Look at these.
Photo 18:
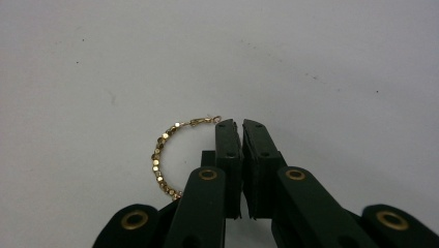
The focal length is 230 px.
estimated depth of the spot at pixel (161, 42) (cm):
15
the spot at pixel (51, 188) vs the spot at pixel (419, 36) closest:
spot at pixel (51, 188)
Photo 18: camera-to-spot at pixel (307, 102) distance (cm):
13
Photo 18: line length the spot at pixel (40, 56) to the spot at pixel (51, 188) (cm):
9
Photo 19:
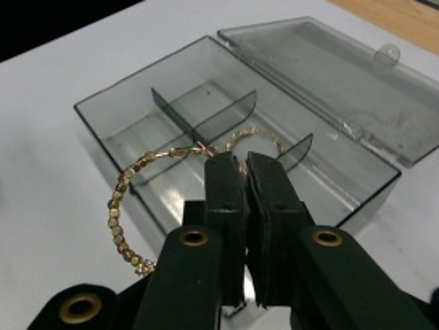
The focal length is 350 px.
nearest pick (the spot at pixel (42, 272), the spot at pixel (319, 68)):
spot at pixel (42, 272)
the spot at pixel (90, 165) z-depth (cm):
27
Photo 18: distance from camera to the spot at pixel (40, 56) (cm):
14
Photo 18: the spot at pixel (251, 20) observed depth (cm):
16
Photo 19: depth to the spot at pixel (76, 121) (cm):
30
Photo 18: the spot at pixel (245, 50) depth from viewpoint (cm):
14
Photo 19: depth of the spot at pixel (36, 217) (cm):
24
